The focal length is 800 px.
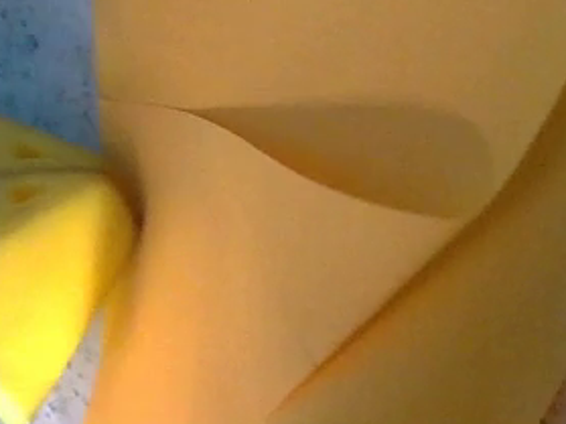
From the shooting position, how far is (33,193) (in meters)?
0.122

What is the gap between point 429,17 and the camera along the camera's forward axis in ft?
0.289

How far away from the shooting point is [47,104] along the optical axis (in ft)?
0.507

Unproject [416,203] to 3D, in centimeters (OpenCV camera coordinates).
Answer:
(1.5, -0.1, 9.0)

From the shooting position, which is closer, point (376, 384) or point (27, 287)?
point (376, 384)

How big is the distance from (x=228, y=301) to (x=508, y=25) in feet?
0.177

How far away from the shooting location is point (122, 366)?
0.134 metres

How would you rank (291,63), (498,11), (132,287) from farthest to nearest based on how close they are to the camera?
(132,287) → (291,63) → (498,11)

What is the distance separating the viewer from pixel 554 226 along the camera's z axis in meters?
0.079

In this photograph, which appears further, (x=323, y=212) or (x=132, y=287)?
(x=132, y=287)

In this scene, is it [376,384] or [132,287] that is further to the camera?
[132,287]

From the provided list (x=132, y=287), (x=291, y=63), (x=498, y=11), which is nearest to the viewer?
(x=498, y=11)

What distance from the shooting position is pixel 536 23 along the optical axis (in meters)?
0.078

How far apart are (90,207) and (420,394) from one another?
0.059 m

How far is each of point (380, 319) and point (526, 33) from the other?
0.119 feet

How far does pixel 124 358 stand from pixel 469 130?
0.075 m

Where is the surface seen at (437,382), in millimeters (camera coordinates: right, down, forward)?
(18, 20, 89)

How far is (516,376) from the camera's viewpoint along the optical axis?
3.30 inches

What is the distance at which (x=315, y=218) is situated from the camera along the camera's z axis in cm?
10.0

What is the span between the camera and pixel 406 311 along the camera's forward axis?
91 mm

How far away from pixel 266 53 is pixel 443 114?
0.096 ft

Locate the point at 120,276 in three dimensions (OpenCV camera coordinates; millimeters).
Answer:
(-27, 11, 134)

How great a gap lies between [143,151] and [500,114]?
0.063m
